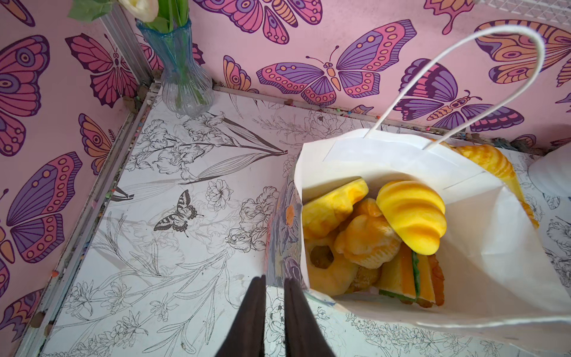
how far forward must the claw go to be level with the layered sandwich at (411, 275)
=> 91 mm
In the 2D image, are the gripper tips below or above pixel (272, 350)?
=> Above
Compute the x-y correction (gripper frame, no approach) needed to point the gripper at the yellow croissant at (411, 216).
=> Right: 131 mm / down: 36 mm
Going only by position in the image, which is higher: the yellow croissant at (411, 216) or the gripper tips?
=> The yellow croissant at (411, 216)
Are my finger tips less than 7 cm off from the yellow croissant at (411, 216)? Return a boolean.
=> False
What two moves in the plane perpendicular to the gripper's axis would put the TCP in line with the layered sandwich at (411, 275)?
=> Right: 149 mm / down: 108 mm
